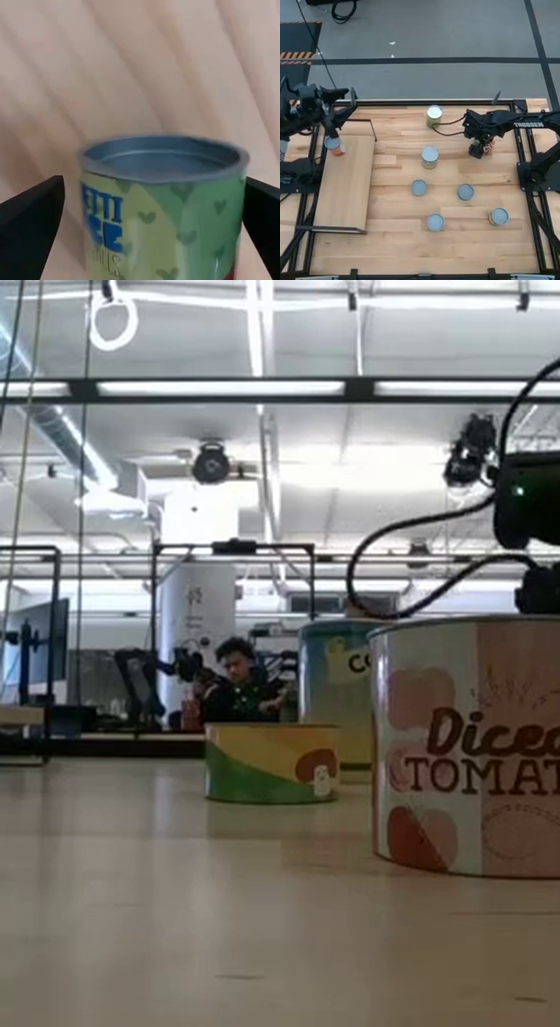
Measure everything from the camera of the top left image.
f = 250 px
the green-labelled can at (163, 204) distance from lens: 3 in
the spot at (92, 41) distance from lens: 5 in
the spot at (166, 101) distance from lens: 5 in
the spot at (211, 78) distance from lens: 5 in
